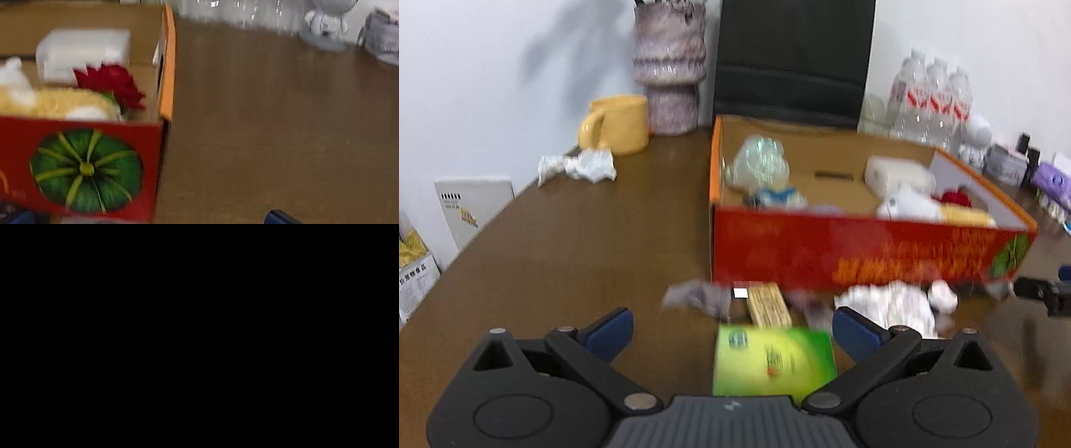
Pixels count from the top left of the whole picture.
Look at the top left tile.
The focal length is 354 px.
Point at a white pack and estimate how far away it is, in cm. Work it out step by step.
Location: (83, 48)
Endpoints: (35, 57), (129, 56)
Span in pixels = √((129 − 35)² + (57 − 56)²) = 94 px
True span ≈ 8.8 cm
Depth = focal length × true span / span in pixels = 354 × 8.8 / 94 = 33.1 cm
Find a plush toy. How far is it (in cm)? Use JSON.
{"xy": [36, 96], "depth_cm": 20.5}
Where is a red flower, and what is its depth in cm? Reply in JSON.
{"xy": [109, 83], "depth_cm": 24.9}
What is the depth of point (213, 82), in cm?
36.4
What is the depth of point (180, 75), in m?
0.370
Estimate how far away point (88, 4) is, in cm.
34.5
